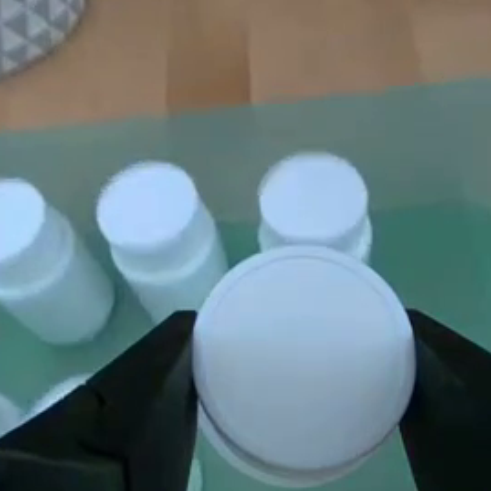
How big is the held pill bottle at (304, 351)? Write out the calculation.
Actual size ≈ 3.5 cm
Edges: (304, 247), (304, 473)
Apparent size = 473 - 247 = 226 px
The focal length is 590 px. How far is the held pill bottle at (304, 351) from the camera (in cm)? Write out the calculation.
Depth = focal length × actual size / apparent size = 590 × 3.5 / 226 = 9.1 cm
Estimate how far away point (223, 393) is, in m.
0.090
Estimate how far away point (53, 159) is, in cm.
23.8
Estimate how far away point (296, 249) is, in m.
0.099
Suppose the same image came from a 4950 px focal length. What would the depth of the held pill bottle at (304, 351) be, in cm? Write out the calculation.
Depth = focal length × actual size / apparent size = 4950 × 3.5 / 226 = 76.7 cm
